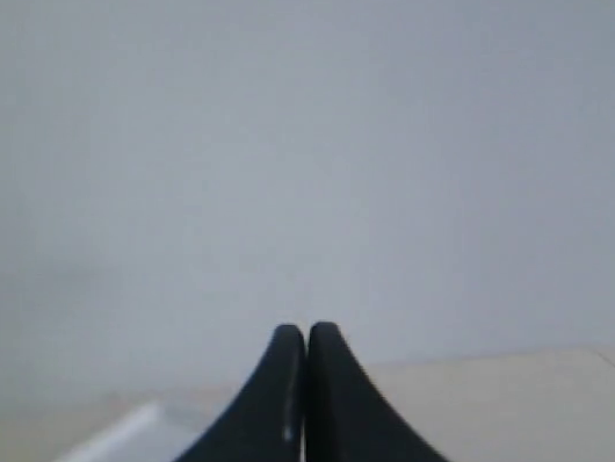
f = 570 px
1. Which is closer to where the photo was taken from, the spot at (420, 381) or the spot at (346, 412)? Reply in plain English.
Weighing the spot at (420, 381) against the spot at (346, 412) for camera distance, the nearer is the spot at (346, 412).
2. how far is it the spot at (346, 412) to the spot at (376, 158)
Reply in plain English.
Straight-line distance, the spot at (346, 412) to the spot at (376, 158): 22.9 inches.
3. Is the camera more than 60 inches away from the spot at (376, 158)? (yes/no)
No
